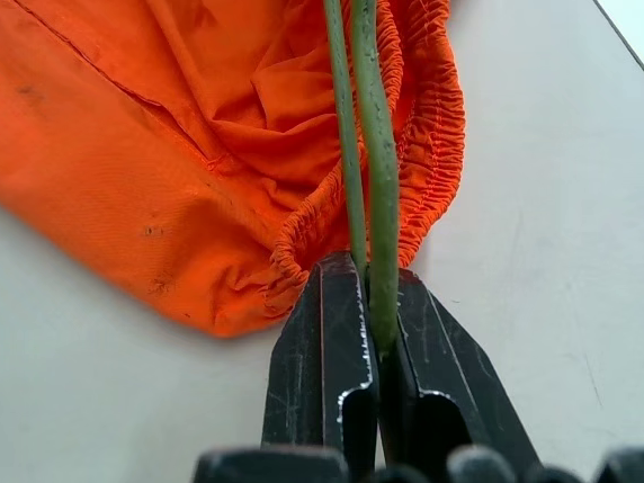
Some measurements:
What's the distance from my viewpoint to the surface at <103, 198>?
13 centimetres

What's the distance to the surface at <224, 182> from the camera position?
14 centimetres

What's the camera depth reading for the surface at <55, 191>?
13 centimetres

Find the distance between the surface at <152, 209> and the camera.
12 centimetres

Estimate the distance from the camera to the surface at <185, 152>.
14 centimetres

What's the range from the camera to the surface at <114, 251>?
12 centimetres

